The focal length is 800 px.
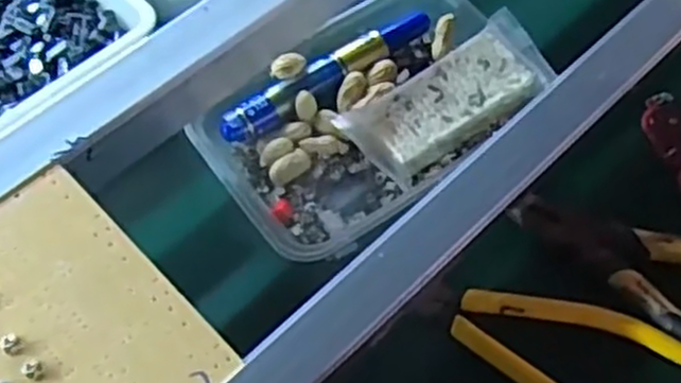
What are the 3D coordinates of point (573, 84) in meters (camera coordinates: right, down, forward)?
(0.107, -0.049, 0.361)

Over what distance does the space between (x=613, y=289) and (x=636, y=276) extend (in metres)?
0.012

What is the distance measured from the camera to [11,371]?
0.289m

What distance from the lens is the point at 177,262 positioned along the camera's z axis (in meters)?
0.382

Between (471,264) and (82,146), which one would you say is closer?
(82,146)

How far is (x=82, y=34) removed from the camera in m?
0.424

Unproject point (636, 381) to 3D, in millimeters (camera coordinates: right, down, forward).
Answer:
(134, 86, 353)

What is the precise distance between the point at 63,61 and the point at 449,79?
19.6cm

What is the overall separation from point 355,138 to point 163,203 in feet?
0.363

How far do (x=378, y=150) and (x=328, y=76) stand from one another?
0.177 ft

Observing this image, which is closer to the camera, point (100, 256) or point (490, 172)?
point (100, 256)

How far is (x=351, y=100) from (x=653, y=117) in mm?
165

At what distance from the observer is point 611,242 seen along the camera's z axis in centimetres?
37.4

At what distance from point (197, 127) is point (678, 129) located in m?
0.253

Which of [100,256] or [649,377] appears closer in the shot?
[100,256]

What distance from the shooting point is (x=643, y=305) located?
1.184 feet

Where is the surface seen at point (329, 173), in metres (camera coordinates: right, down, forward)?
(-0.006, -0.009, 0.417)

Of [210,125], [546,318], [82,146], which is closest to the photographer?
[82,146]

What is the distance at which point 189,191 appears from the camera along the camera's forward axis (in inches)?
17.55

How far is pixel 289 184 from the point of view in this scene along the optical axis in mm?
411

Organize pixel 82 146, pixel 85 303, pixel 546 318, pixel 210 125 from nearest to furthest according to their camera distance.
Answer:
pixel 85 303 → pixel 82 146 → pixel 546 318 → pixel 210 125

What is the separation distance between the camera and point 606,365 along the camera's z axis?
35.7 cm

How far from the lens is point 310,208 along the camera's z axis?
1.327 ft
